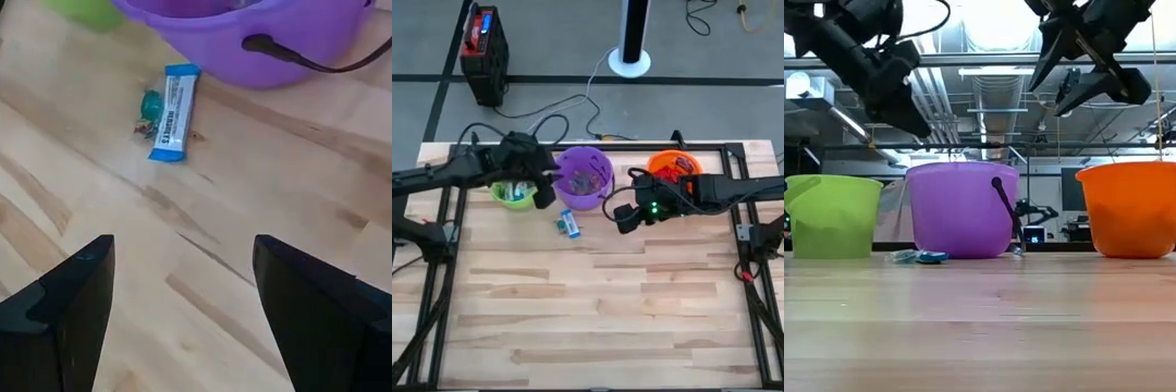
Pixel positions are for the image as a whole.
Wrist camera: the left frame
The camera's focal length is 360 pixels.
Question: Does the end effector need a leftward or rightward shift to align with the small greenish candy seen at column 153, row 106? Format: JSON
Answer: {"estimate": "left"}

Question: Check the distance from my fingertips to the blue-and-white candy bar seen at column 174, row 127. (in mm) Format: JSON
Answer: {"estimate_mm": 226}

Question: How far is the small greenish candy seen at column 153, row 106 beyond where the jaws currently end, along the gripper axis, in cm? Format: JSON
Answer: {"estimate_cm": 25.2}

